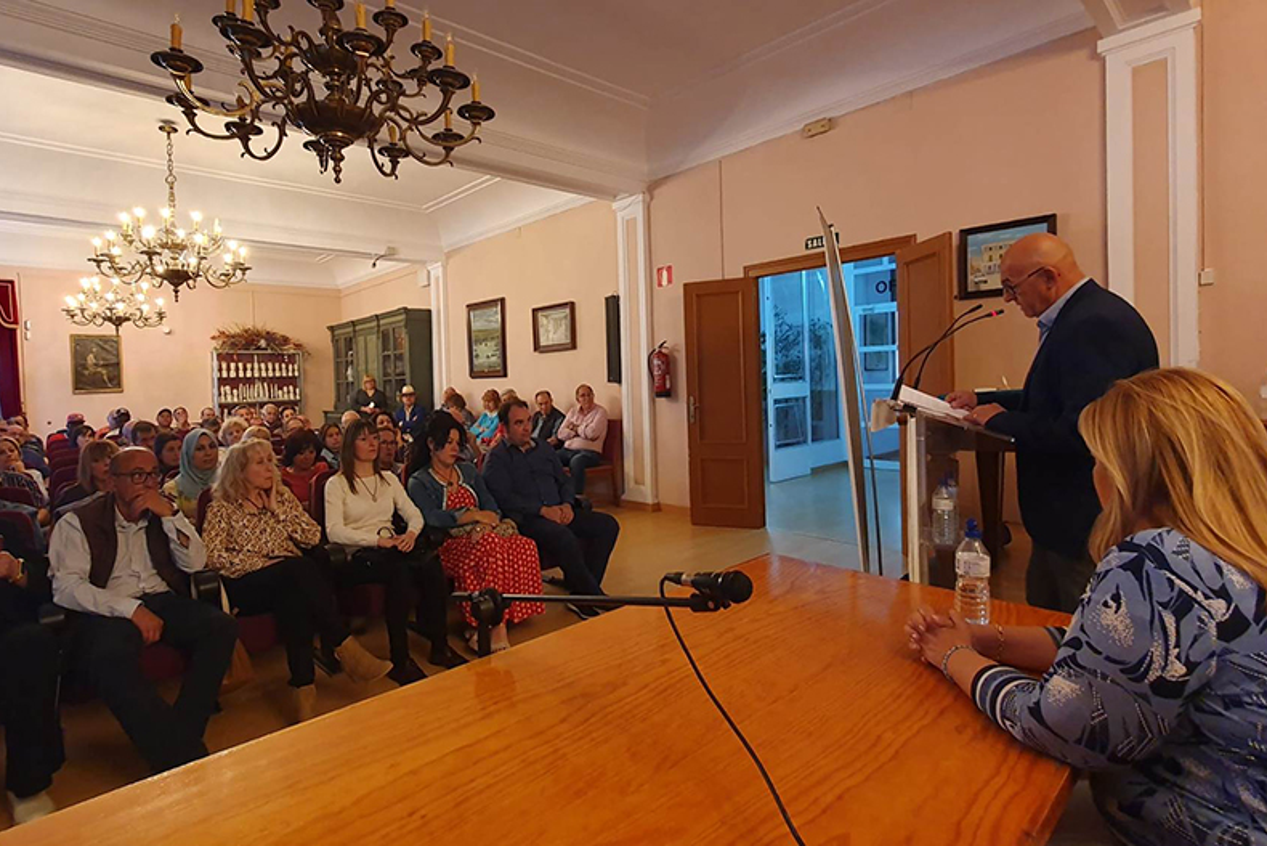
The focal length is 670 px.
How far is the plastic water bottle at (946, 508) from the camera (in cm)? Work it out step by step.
Edges: (947, 478), (948, 547)
Real size ≈ 22.7 cm
Size in pixels = √((948 - 947)² + (547 - 478)²) = 69 px
Distance = focal length · real size / size in pixels = 670 · 22.7 / 69 = 220.4 cm
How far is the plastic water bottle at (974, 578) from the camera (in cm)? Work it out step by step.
Edges: (972, 518), (972, 624)
Real size ≈ 21.2 cm
Size in pixels = 624 - 518 = 106 px
Distance = focal length · real size / size in pixels = 670 · 21.2 / 106 = 134.0 cm
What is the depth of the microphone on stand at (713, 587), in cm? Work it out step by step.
Edges: (663, 581), (749, 577)
Real size ≈ 12.0 cm
Size in pixels = √((749 - 663)² + (581 - 577)²) = 86 px
Distance = focal length · real size / size in pixels = 670 · 12.0 / 86 = 93.5 cm
